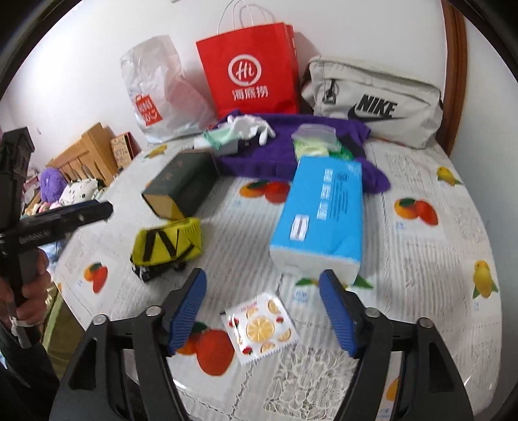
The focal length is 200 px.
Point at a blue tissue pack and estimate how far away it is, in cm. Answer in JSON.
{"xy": [320, 217], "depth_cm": 19.1}
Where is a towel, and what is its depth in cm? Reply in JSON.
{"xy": [278, 152], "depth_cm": 37.9}
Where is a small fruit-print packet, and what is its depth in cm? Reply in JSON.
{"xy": [261, 327], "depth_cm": 18.5}
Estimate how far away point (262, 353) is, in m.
0.17
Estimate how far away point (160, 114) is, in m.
0.44
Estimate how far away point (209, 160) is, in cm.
31.7
